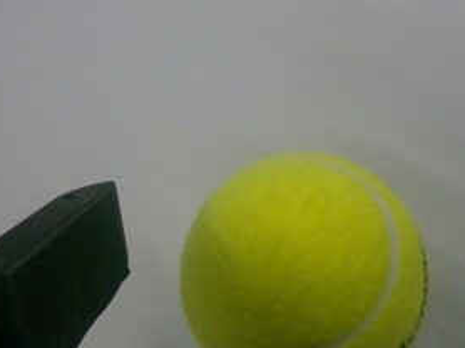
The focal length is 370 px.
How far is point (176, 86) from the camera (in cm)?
18.3
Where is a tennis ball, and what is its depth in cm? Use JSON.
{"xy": [305, 276], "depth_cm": 7.0}
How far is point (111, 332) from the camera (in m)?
0.14
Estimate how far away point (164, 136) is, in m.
0.17
